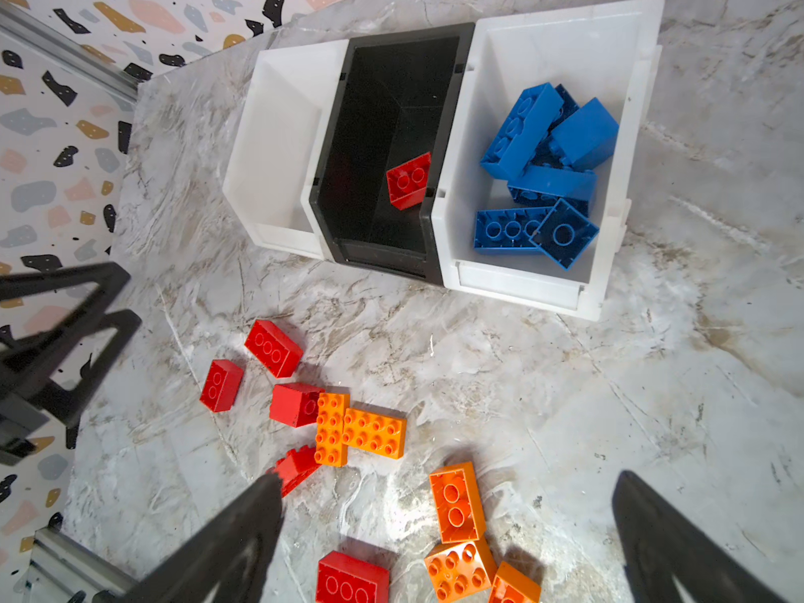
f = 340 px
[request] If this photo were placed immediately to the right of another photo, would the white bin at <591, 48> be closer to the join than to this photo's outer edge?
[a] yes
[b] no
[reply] b
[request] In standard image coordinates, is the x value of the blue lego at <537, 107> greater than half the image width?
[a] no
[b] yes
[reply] b
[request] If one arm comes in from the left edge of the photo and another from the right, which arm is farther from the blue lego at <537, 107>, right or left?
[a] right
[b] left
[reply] b
